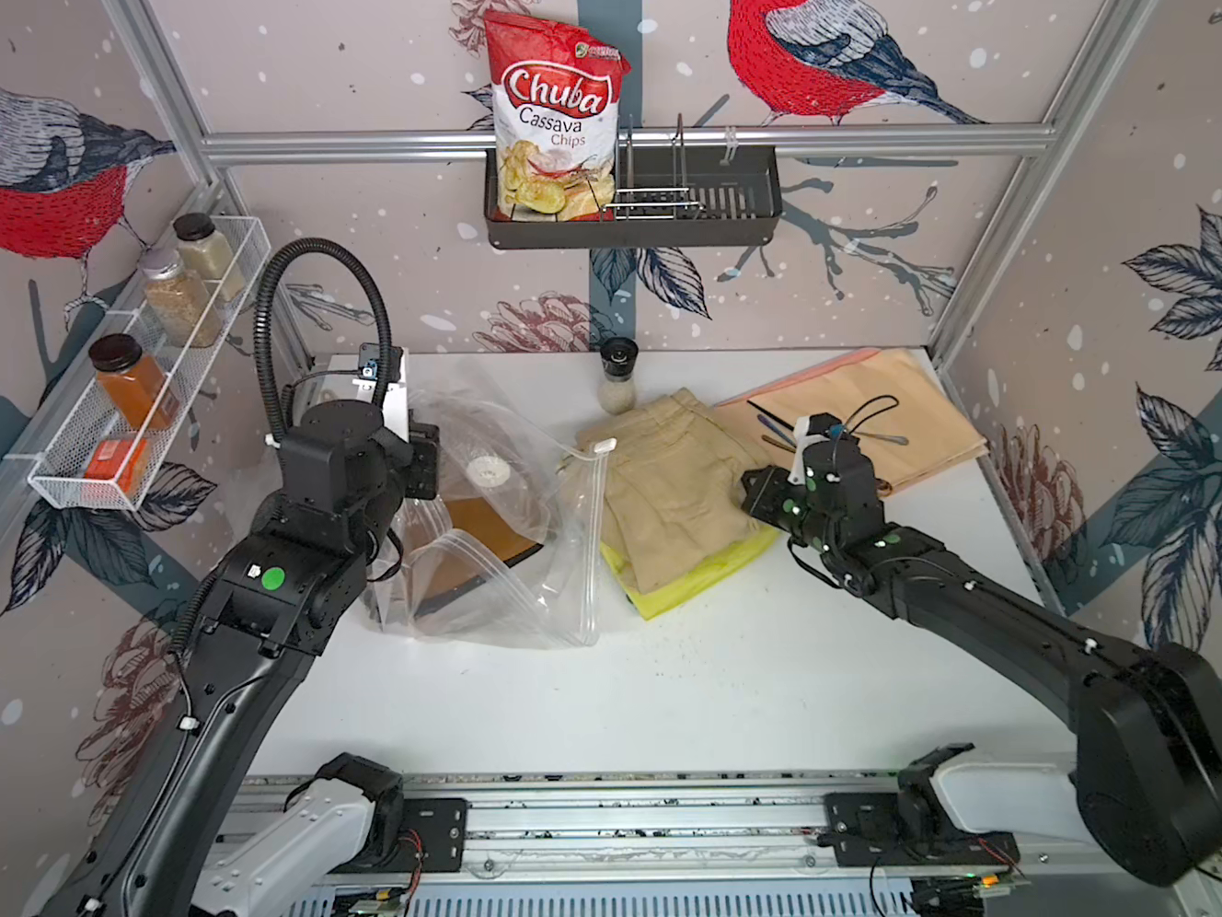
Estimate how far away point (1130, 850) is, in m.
0.431
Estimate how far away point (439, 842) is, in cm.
73.8
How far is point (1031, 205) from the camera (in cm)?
100.6
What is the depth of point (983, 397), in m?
1.156
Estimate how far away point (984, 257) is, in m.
1.101
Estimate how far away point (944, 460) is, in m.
1.070
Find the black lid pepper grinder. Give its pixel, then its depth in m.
(618, 353), 1.078 m
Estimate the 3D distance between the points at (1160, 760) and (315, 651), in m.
0.550
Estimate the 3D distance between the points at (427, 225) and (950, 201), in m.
0.846
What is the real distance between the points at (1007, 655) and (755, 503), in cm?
30.3
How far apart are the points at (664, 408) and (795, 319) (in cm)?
39.4
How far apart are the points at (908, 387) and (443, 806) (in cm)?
97.2
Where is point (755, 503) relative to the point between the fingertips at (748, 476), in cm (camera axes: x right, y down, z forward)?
-1.9, 2.0, -11.0
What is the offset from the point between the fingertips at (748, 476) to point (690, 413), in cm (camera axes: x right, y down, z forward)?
-6.2, -8.2, 9.3
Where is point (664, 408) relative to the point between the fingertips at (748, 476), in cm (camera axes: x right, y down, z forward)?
-9.6, -9.0, 12.6
